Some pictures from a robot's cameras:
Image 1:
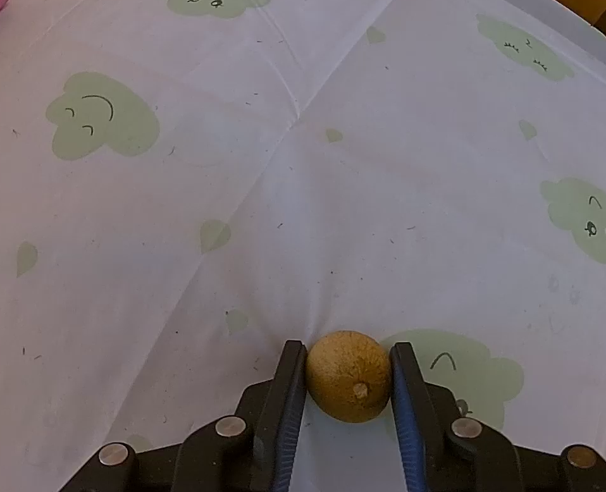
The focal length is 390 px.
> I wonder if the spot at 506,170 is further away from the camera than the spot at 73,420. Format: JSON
{"estimate": true}
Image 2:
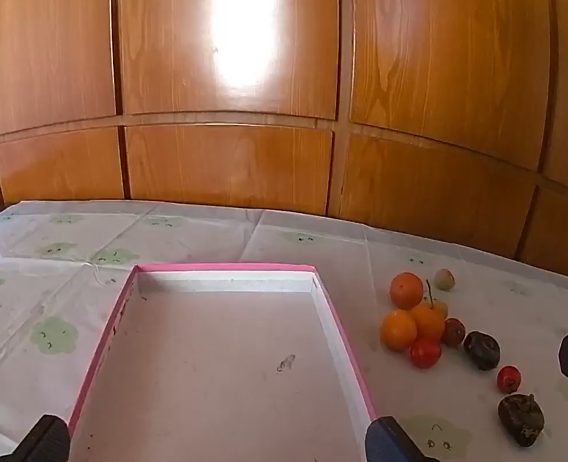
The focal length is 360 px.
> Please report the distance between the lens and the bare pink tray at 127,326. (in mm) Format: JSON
{"estimate_mm": 283}
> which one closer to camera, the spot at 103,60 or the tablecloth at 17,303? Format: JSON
{"estimate": "tablecloth at 17,303"}
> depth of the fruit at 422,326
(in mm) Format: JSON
{"estimate_mm": 309}
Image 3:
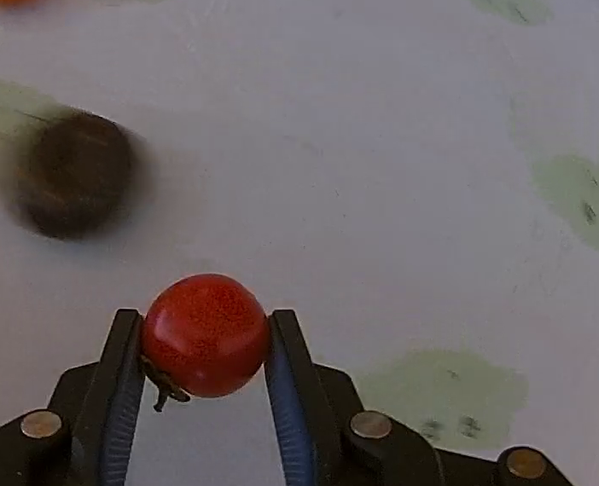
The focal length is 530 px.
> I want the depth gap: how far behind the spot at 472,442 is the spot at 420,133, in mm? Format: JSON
{"estimate_mm": 37}
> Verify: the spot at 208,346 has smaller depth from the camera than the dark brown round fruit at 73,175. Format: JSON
{"estimate": true}
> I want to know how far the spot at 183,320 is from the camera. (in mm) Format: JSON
{"estimate_mm": 105}
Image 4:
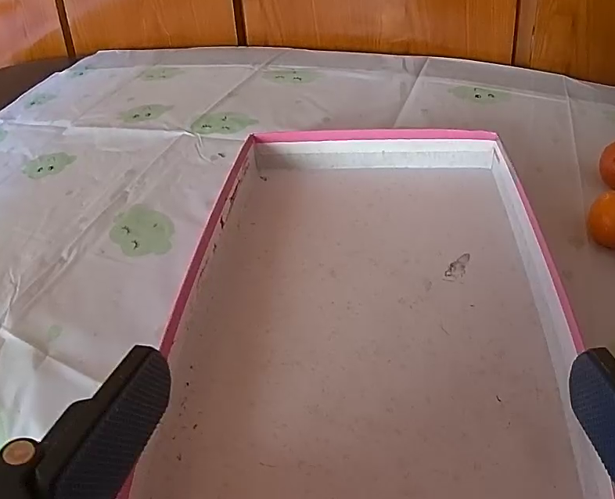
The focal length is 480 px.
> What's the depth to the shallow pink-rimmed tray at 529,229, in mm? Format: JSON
{"estimate_mm": 248}
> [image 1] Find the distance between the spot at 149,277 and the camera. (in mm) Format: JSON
{"estimate_mm": 125}
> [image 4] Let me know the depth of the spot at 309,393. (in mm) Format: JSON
{"estimate_mm": 216}
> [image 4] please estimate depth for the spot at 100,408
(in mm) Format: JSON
{"estimate_mm": 83}
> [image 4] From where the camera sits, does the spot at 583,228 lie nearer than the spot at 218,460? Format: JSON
{"estimate": false}
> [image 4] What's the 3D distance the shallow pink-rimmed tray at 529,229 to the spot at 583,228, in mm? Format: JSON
{"estimate_mm": 71}
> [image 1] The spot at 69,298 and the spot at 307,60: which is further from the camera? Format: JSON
{"estimate": "spot at 307,60"}
